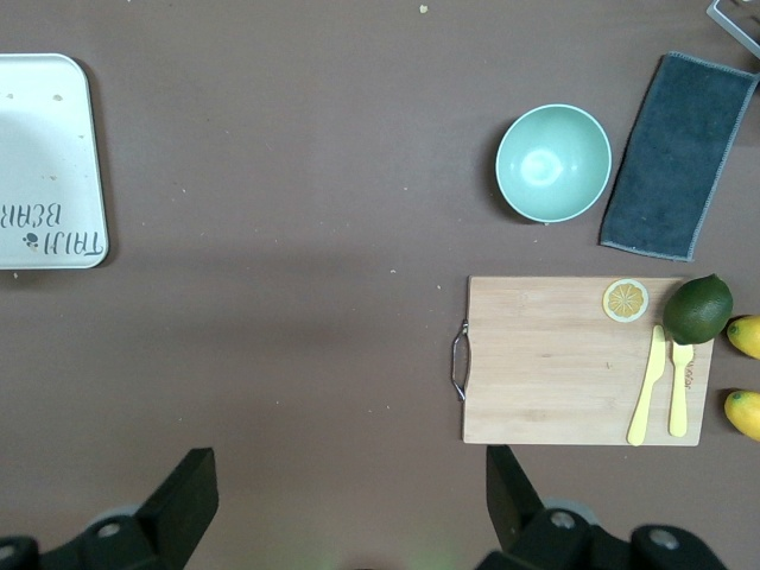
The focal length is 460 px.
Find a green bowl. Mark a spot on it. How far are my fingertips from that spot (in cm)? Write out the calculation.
Where the fingertips would meet: at (352, 454), depth ≈ 16.4 cm
Green bowl: at (555, 153), depth ≈ 56.4 cm
Ahead = object depth - fingertip depth = 56.4 - 16.4 = 40.0 cm
Right of the fingertips ≈ 22.3 cm
Down from the fingertips ≈ -22.4 cm
Total distance = √(ahead² + right² + down²) = √(40.0² + 22.3² + (-22.4)²) = 51.0 cm
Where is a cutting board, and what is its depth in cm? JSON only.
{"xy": [555, 377], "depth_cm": 61.9}
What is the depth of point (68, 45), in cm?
56.6
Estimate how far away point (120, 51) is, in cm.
56.6
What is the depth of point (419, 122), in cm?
57.4
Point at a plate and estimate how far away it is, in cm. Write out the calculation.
Pixel: (51, 192)
Edge pixels: (54, 54), (54, 267)
Size in pixels = 267 - 54 = 213 px
True size ≈ 27.0 cm
Depth = focal length · true size / size in pixels = 460 · 27.0 / 213 = 58.3 cm
